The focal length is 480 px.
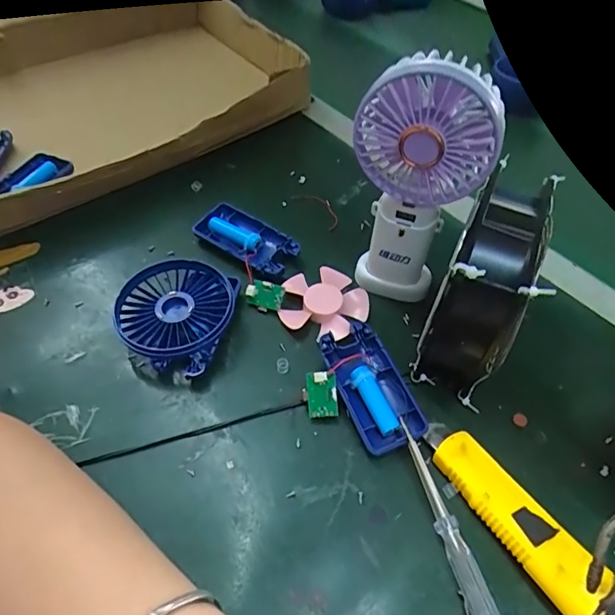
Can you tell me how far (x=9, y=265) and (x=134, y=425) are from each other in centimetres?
19.2

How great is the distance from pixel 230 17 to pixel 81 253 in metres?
0.406

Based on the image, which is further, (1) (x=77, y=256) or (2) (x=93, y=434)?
(1) (x=77, y=256)

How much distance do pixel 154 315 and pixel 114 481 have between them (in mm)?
116

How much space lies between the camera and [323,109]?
0.594 metres

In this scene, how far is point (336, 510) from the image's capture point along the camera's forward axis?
30.2 centimetres

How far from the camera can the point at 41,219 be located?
16.85 inches

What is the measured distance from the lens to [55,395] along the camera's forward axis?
338 millimetres

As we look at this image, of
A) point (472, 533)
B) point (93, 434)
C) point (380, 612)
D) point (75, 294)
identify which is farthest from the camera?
point (75, 294)

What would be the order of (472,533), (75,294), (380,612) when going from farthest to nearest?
(75,294) > (472,533) > (380,612)

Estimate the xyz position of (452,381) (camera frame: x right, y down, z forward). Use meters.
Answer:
(0.104, 0.054, 0.349)

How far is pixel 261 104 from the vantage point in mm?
506

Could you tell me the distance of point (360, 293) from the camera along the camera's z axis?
389 millimetres

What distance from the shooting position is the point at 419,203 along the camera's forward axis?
329 millimetres

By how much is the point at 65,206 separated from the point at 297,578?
1.197 feet

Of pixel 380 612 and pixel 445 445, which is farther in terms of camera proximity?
pixel 445 445

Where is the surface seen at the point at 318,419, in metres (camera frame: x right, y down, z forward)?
(0.007, 0.078, 0.335)

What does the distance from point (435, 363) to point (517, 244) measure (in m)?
0.099

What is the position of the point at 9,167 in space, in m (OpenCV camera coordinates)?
(-0.281, -0.132, 0.457)

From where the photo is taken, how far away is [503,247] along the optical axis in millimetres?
304

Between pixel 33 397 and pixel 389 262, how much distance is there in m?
0.277

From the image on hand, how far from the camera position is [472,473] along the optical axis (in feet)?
0.984

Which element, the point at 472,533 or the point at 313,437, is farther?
the point at 313,437
